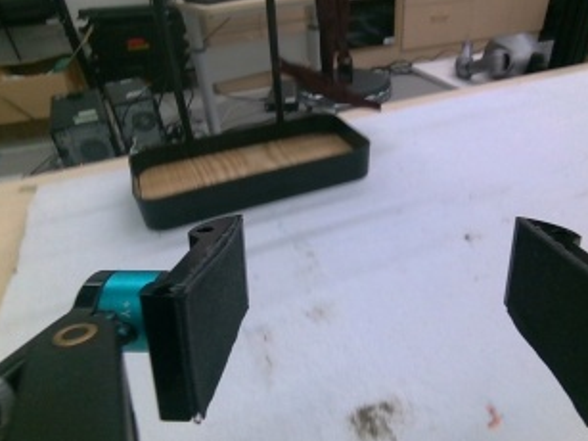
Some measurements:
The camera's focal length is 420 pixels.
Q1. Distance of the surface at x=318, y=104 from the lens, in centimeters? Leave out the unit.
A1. 125.4

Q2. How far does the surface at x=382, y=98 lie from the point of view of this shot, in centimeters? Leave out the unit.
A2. 126.9

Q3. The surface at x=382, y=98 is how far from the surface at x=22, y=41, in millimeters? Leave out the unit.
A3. 2326

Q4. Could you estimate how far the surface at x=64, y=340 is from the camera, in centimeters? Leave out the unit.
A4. 6.5

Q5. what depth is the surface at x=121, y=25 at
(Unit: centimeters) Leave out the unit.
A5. 247.9

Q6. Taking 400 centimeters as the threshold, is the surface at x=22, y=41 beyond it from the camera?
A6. no

